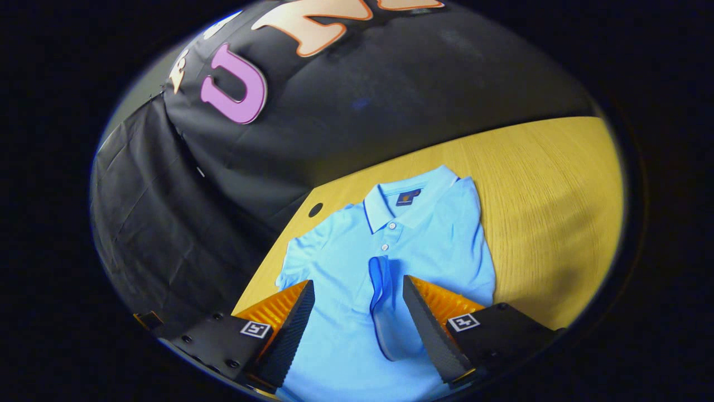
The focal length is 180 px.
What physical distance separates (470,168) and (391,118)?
189 mm

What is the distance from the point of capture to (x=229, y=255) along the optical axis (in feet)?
2.00

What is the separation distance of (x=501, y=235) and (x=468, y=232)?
0.04m

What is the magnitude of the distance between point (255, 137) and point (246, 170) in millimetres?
156

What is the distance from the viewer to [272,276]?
1.194 feet

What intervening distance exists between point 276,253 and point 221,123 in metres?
0.51

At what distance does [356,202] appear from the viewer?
360 millimetres

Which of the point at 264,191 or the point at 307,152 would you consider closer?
the point at 307,152

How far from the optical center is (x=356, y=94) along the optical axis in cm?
29.1

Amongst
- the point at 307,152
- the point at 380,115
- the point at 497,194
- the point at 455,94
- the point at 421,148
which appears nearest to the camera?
the point at 497,194

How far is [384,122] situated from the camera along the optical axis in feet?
1.07

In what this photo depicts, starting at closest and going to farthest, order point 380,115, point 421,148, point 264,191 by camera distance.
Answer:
point 380,115, point 421,148, point 264,191

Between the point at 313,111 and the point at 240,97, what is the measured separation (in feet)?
0.80

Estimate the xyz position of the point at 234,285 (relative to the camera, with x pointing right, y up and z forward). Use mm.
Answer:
(-560, -410, 585)

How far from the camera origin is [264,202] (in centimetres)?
60.7

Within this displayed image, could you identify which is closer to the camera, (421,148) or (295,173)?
(421,148)

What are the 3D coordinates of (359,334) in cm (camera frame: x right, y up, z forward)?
(0.2, -16.5, 15.2)

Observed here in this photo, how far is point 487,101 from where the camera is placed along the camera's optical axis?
205 millimetres

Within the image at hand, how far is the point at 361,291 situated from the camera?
0.639 ft

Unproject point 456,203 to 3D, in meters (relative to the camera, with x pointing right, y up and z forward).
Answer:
(0.112, 0.003, 0.180)

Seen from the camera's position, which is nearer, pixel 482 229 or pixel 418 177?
pixel 482 229

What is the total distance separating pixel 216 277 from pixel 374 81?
3.098 feet

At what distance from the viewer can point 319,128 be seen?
14.88 inches
